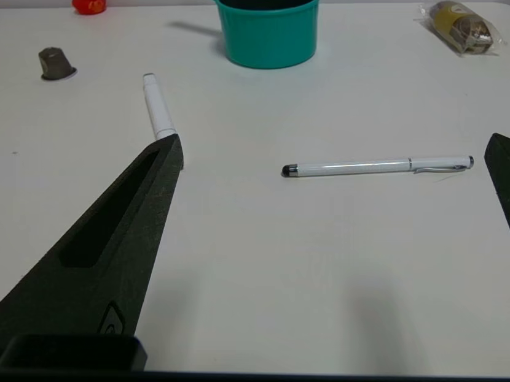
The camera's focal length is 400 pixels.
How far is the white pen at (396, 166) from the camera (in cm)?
30.4
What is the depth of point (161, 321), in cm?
21.5
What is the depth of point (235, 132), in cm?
35.2
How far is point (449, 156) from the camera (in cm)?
32.0
